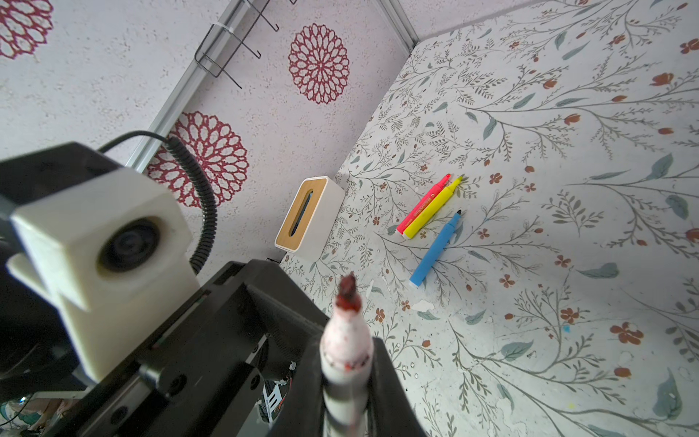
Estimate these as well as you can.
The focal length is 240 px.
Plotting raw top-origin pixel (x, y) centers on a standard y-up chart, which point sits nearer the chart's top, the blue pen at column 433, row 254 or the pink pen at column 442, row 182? The blue pen.
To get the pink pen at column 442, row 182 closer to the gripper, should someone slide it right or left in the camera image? Left.
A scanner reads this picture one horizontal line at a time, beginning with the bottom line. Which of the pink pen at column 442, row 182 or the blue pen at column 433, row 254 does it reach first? The blue pen.
